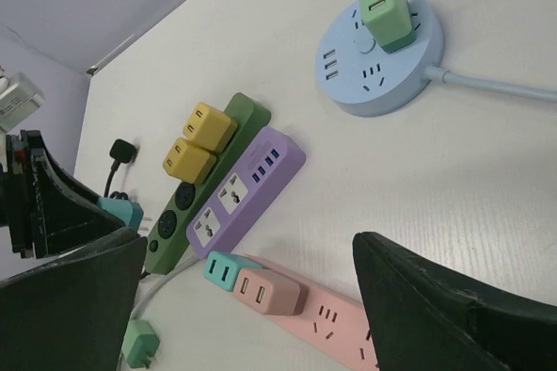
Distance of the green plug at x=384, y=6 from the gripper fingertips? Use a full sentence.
The gap from the gripper tips to the green plug at x=384, y=6 is around 8.3 inches.
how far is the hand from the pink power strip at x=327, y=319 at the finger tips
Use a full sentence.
From the end effector fingertips to the pink power strip at x=327, y=319 it is 6.5 inches.
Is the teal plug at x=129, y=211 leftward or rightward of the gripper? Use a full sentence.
With the gripper as reference, the teal plug at x=129, y=211 sits to the left.
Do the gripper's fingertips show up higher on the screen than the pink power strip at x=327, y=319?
Yes.
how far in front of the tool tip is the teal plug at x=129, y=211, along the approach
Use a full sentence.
Ignoring sideways offset, the teal plug at x=129, y=211 is ahead of the fingertips along the approach axis by 6.0 inches.
